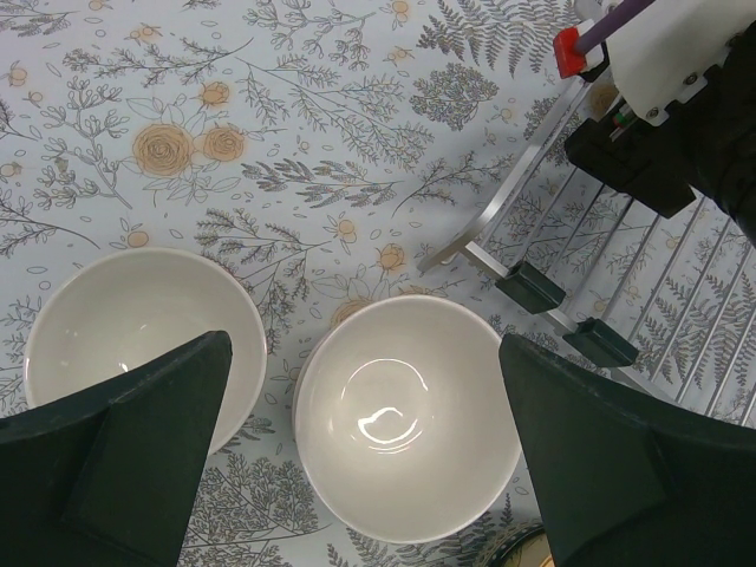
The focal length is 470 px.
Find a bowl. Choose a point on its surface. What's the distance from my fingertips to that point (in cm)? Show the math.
Where the fingertips would meet: pixel (364, 343), depth ≈ 14.9 cm
Bowl: pixel (408, 443), depth ≈ 27.7 cm
Forward = object depth - fingertip depth = 27.7 - 14.9 = 12.8 cm
Right of the fingertips ≈ 2.5 cm
Down from the fingertips ≈ 7.5 cm
Total distance = √(forward² + right² + down²) = √(12.8² + 2.5² + 7.5²) = 15.0 cm
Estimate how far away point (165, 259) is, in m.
0.246
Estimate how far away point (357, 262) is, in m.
0.325
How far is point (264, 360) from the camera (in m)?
0.242
